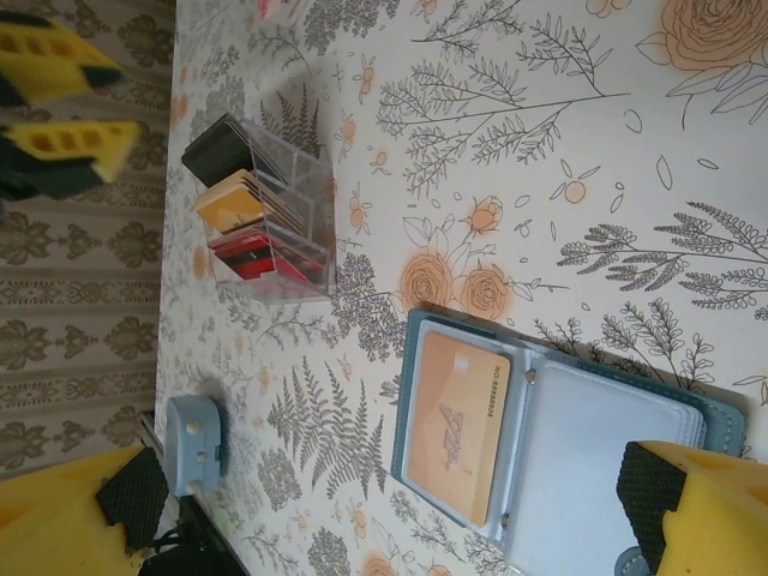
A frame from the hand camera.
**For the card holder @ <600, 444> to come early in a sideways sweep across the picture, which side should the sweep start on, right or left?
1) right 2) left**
1

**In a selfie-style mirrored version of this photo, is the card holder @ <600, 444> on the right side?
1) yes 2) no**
2

